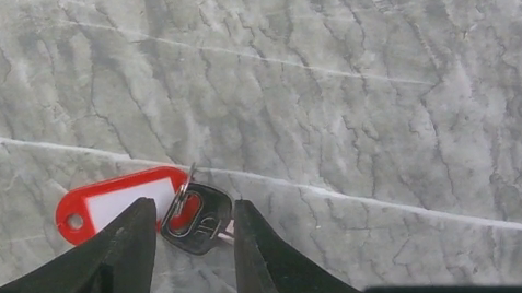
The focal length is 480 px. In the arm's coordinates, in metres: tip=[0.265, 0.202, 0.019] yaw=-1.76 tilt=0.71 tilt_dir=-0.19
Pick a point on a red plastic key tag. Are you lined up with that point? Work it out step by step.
Red plastic key tag: pixel (93, 203)
Where the gripper would land if it went straight down: (193, 201)
Gap right in the image ≈ -0.035 m
Gap up in the image ≈ -0.001 m
Image right, in the arm's axes = (cos(yaw), sin(yaw)) = (cos(-1.76), sin(-1.76)) = (-0.188, -0.982)
Image up, in the arm's axes = (-sin(yaw), cos(yaw)) = (0.982, -0.188)
Move = gap right × image right + gap up × image up = -0.035 × (-0.188, -0.982) + (-0.001) × (0.982, -0.188) = (0.006, 0.035) m
Target = tip + move = (0.265, 0.202) + (0.006, 0.035) = (0.271, 0.237) m
Distance to move = √(0.006² + 0.035²) = 0.036 m
Lined up (within 0.02 m)? 0.036 ≥ 0.02, so no
